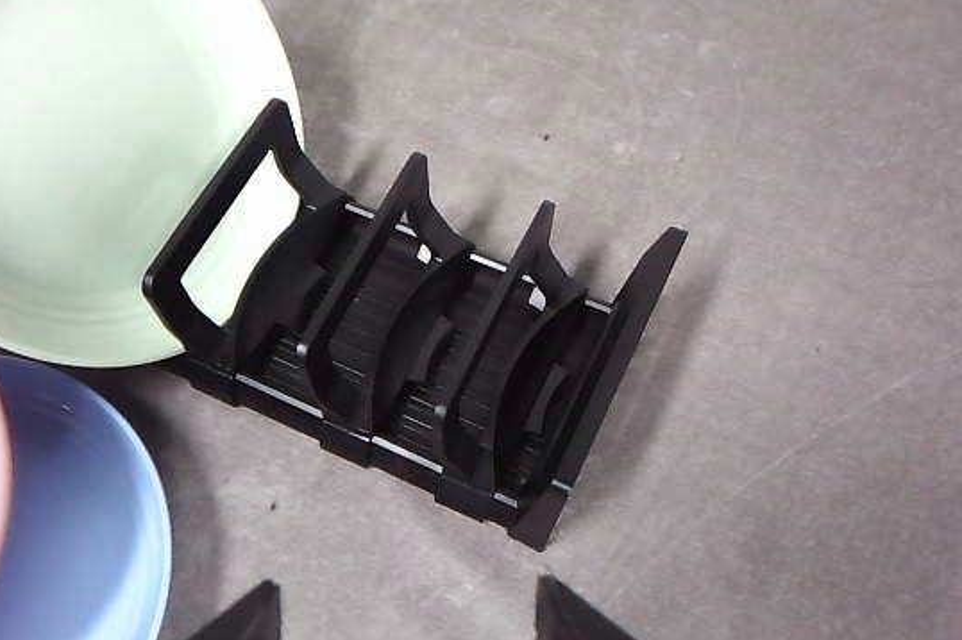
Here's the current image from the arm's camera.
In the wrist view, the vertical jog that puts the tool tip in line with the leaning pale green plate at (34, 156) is 50 mm up.
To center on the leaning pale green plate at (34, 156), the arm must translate left.
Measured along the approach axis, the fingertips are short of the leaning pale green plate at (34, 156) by 243 mm.
